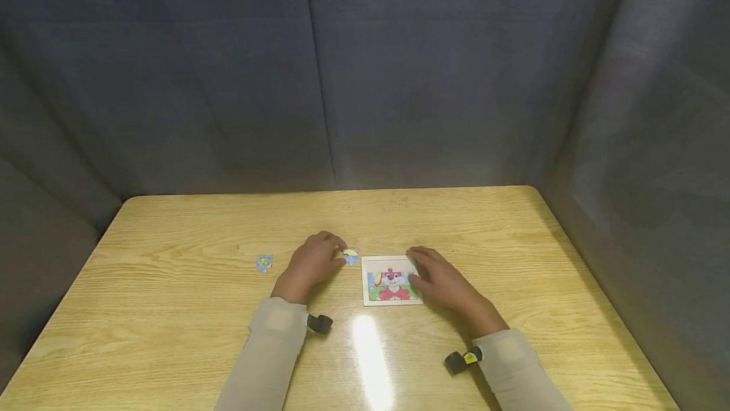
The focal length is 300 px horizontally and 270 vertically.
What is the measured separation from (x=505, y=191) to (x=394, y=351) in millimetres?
501

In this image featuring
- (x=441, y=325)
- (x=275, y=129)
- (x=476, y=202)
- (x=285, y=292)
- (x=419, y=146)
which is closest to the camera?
(x=285, y=292)

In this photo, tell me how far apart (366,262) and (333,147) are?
0.895 ft

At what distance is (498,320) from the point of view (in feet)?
1.52

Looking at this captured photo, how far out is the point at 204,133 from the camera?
55.6cm

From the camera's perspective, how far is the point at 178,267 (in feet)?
1.89

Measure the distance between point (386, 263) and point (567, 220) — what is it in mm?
388

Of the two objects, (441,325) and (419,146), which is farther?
(419,146)

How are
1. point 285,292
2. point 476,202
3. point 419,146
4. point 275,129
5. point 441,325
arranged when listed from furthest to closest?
point 476,202 → point 419,146 → point 275,129 → point 441,325 → point 285,292

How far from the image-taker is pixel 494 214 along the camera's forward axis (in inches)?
26.94

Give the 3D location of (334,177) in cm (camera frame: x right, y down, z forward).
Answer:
(-7.2, -7.2, 69.1)

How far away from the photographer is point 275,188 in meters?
0.70

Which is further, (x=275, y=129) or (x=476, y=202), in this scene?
(x=476, y=202)

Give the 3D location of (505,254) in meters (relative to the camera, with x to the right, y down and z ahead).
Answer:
(0.288, 0.110, 0.611)

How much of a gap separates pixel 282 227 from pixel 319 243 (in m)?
0.16

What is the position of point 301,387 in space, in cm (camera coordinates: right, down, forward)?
(-9.5, 30.1, 44.5)

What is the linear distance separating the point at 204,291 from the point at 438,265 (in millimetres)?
426

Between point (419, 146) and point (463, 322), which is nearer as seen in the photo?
point (463, 322)

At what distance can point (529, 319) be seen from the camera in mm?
524

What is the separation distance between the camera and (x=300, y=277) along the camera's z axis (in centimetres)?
47.1

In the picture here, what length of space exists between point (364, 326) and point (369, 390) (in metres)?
0.10

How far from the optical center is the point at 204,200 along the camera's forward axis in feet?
2.27

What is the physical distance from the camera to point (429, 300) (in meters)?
0.52
